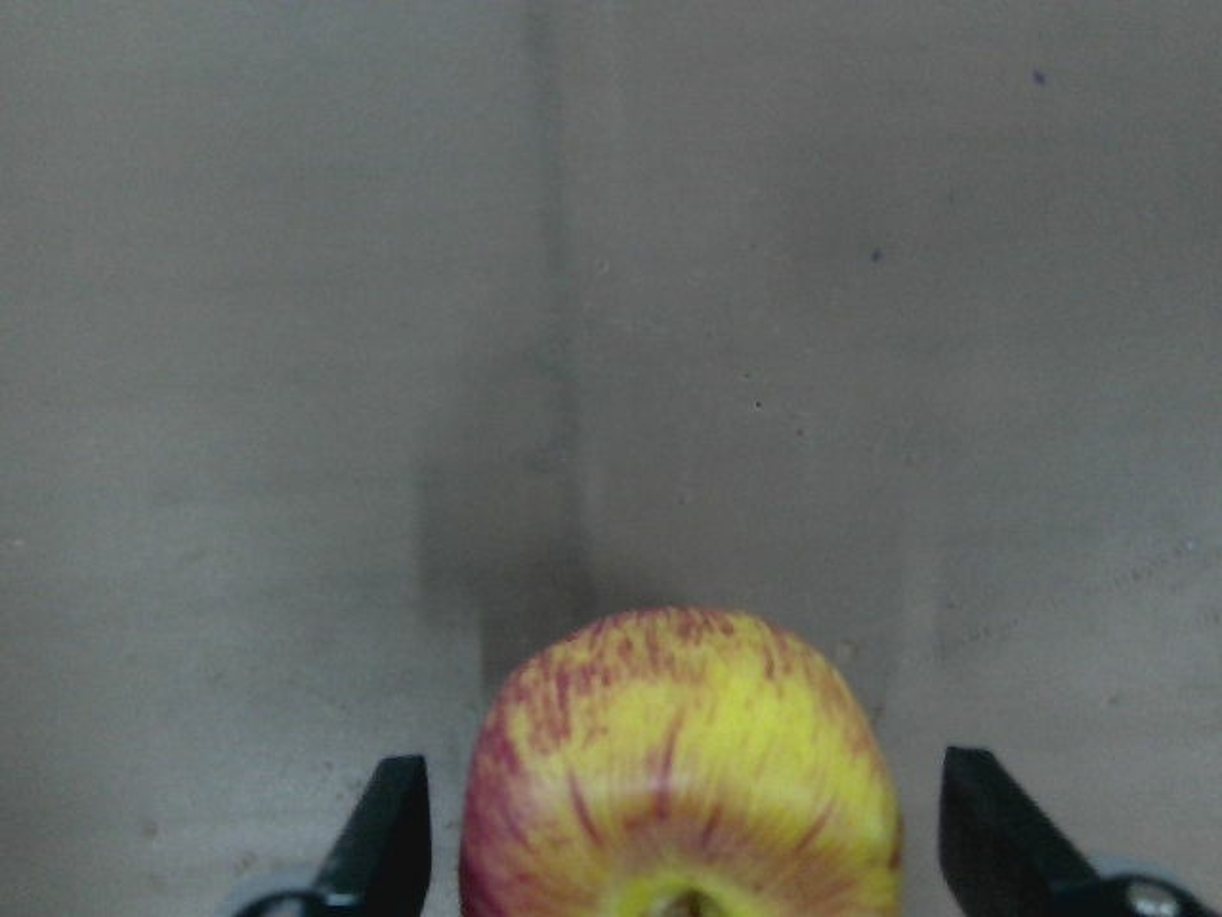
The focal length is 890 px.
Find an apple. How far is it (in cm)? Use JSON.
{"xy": [676, 763], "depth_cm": 10.9}
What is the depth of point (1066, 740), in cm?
17.7
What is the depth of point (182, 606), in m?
0.168
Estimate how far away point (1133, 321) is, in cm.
17.5
